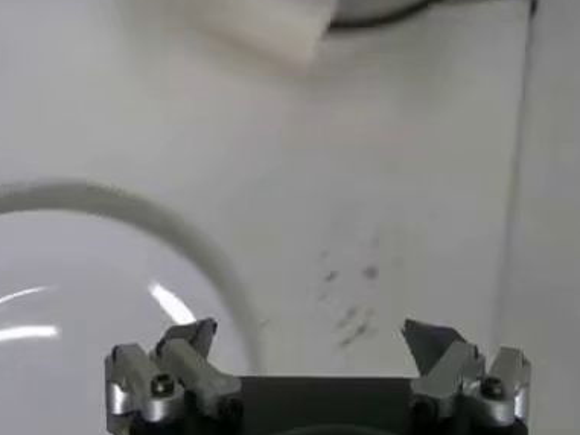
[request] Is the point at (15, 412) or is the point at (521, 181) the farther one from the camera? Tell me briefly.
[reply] The point at (521, 181), I'd say.
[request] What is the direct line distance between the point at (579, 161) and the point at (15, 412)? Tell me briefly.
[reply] Approximately 522 millimeters.
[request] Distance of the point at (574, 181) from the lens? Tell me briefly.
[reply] The point at (574, 181) sits about 451 millimeters away.
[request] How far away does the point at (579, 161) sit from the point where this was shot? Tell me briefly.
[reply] Depth: 450 millimeters.
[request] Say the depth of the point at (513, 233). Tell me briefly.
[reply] 516 millimeters from the camera.
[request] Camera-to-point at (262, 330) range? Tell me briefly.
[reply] Its depth is about 452 millimeters.
